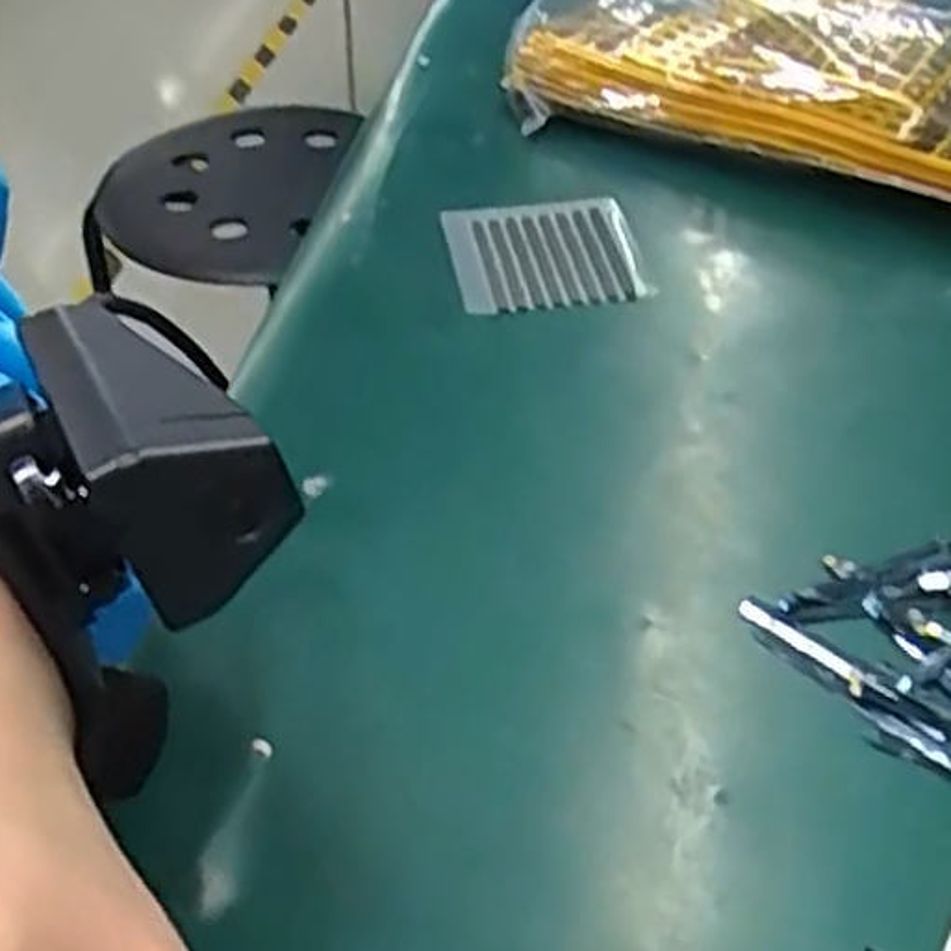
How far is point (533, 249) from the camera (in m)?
0.45
